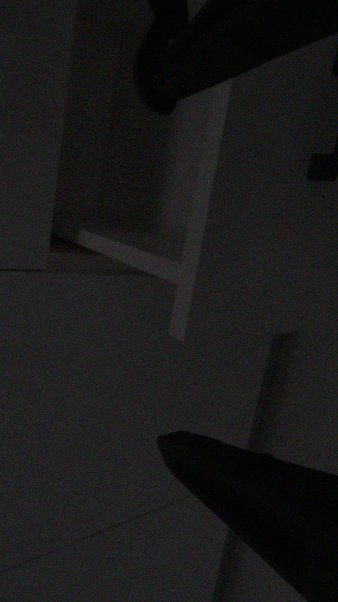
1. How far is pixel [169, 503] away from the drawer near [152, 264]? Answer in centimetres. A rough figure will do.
~46cm
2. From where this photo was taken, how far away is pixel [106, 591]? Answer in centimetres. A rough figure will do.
~67cm
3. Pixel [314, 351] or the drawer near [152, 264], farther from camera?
pixel [314, 351]
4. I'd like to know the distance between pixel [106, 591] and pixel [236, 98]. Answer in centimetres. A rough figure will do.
~70cm
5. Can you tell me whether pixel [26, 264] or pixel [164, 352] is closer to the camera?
pixel [26, 264]
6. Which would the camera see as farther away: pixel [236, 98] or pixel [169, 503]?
pixel [169, 503]
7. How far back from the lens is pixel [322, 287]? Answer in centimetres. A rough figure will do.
~41cm
